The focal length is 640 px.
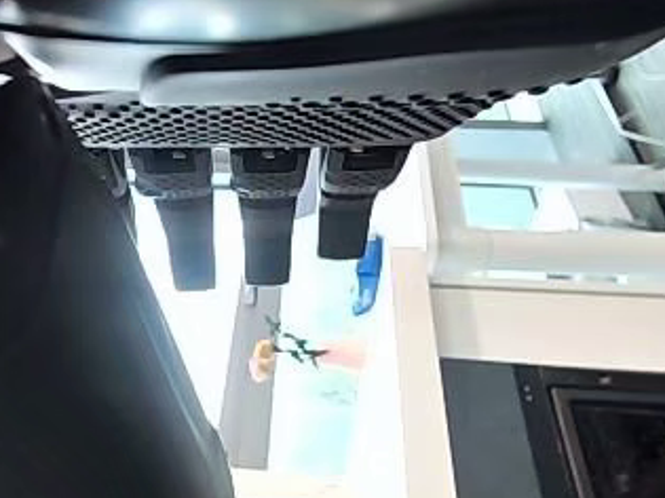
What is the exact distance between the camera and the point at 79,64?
0.060 m

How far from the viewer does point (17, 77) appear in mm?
59

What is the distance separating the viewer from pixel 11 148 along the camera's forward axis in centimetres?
5.7

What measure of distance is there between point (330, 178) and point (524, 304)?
2.145 feet

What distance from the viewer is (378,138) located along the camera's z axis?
0.102 m

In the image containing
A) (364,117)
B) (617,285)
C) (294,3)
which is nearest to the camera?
(294,3)

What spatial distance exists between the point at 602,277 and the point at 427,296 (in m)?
0.243

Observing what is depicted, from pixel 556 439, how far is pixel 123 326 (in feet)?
2.125

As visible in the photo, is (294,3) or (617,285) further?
(617,285)

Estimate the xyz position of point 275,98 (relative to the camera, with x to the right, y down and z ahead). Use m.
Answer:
(-0.007, -0.018, 0.073)

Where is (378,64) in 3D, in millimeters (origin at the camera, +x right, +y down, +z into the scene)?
(5, -19, 65)

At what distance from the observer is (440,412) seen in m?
0.606

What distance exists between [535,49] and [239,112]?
36mm

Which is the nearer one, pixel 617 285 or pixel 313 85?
pixel 313 85

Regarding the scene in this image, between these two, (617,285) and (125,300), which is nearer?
(125,300)

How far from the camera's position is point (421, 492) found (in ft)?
1.815

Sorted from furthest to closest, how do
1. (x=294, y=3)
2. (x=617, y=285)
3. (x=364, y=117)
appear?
(x=617, y=285) > (x=364, y=117) > (x=294, y=3)

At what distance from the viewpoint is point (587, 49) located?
67 millimetres

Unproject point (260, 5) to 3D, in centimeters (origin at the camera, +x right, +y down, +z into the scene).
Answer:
(-0.6, -2.2, 5.5)

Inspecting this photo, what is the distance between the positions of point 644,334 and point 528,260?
0.467 ft

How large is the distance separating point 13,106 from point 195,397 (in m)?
0.041

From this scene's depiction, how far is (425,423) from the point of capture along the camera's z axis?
0.598 m

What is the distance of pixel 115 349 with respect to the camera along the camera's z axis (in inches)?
2.58
